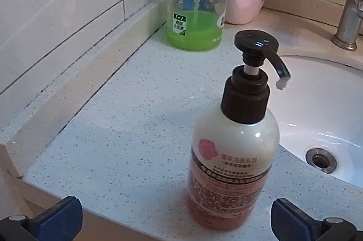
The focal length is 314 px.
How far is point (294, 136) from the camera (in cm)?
54.2
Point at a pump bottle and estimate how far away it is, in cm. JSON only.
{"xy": [233, 156], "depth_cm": 18.0}
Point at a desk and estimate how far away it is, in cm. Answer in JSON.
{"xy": [134, 115], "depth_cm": 33.6}
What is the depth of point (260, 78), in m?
0.17
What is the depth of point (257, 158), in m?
0.18
